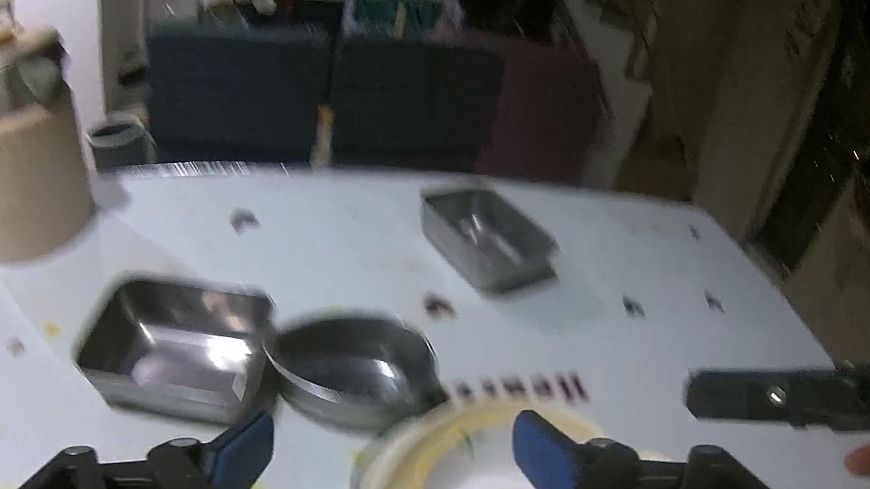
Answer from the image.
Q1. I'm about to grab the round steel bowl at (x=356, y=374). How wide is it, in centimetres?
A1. 10.4 centimetres

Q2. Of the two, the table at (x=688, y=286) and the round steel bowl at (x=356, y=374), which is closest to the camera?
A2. The round steel bowl

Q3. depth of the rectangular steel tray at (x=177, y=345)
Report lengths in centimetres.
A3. 34.7 centimetres

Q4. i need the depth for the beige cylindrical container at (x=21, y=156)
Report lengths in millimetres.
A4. 308 millimetres

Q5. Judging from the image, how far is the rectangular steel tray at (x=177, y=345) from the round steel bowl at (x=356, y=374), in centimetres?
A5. 13.9 centimetres

